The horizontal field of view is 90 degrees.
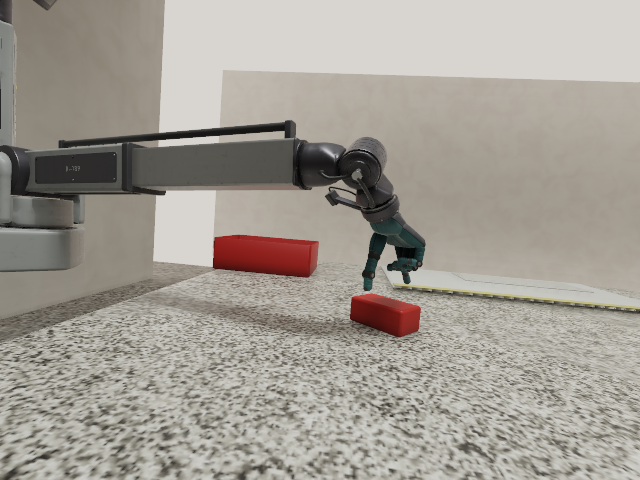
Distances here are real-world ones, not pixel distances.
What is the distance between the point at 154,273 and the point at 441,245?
5.579 meters

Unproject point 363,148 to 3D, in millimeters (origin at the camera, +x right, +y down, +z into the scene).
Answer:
(64, -134, 466)

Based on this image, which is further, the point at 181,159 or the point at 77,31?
the point at 77,31

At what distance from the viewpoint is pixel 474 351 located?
1.737ft

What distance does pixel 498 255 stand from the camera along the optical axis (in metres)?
6.778

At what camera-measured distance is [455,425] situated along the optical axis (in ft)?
1.065

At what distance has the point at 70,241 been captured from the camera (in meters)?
0.738

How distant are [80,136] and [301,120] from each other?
4611 mm

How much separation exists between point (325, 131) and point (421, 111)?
82.11 inches

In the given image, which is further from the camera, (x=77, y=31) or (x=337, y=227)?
(x=337, y=227)

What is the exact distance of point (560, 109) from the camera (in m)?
6.490

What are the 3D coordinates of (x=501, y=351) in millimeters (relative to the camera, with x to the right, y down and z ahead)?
(307, 189, 539)

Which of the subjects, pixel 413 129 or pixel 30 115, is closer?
pixel 30 115

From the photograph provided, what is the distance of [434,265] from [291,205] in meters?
3.423

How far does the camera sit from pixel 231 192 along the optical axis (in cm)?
734.7

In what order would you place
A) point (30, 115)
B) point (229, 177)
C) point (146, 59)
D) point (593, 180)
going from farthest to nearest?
point (593, 180) → point (146, 59) → point (30, 115) → point (229, 177)

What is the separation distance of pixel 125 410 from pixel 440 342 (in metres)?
0.472

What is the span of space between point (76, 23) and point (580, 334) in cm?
446.7

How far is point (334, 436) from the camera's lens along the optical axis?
29.4 cm

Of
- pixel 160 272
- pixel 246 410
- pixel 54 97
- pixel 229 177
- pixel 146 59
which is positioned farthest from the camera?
pixel 160 272

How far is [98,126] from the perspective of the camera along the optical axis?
11.414 ft

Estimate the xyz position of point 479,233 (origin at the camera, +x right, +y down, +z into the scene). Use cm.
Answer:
(340.4, -13.9, 679.6)

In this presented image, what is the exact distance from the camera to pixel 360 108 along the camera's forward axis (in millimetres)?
6925
